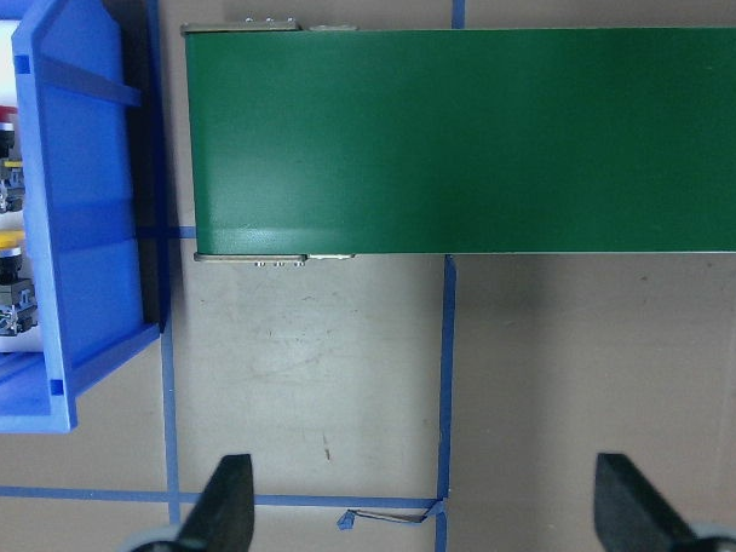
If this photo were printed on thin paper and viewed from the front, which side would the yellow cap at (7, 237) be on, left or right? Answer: Left
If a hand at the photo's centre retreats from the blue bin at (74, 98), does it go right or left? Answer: Right
